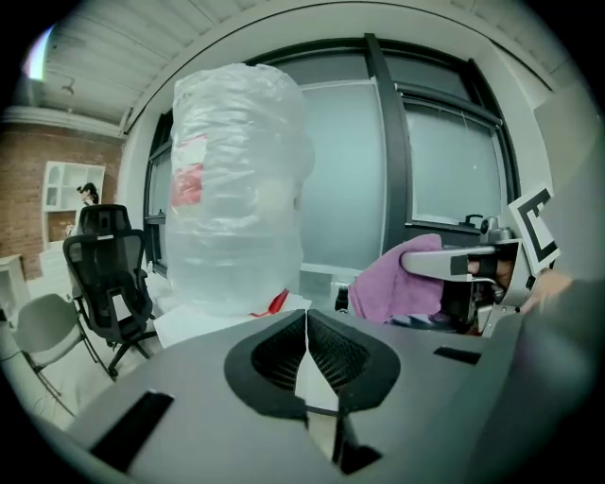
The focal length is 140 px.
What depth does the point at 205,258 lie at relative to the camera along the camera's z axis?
0.170m

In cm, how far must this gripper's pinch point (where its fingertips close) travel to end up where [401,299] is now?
11.5

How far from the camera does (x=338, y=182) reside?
70.5 cm

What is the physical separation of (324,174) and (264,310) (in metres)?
0.707

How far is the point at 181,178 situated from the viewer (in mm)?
151

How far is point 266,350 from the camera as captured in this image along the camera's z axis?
0.063m

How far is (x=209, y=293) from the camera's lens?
186 mm

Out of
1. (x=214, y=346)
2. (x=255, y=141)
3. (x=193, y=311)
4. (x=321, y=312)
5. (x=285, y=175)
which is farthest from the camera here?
(x=193, y=311)

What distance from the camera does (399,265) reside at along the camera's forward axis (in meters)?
0.151

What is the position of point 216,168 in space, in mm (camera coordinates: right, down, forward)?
(-107, -90, 148)

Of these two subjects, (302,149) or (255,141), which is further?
(302,149)

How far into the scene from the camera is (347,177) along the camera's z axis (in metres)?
0.688

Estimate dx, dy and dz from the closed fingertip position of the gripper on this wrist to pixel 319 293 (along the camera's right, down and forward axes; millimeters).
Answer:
(103, 337, 917)

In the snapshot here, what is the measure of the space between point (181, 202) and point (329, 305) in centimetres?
102.1

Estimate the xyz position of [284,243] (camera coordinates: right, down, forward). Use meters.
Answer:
(-0.033, 0.003, 0.234)

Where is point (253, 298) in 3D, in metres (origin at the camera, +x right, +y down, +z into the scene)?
(-0.082, 0.093, 0.216)

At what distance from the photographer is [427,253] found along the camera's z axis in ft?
0.396

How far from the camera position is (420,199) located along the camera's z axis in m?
0.585

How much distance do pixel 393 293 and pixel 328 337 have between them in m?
0.118

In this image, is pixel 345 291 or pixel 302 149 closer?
pixel 302 149

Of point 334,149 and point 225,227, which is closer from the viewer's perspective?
point 225,227

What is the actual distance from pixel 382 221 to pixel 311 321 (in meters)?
0.704

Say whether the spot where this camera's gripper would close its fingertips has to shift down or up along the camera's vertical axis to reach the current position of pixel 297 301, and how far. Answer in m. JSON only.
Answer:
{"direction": "down", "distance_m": 0.107}

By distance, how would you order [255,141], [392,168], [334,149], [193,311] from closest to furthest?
[255,141] → [193,311] → [392,168] → [334,149]

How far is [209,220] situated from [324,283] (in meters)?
0.935

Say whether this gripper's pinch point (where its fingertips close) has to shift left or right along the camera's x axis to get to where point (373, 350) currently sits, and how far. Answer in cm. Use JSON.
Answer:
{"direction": "right", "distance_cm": 2.4}

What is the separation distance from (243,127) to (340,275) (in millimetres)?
758
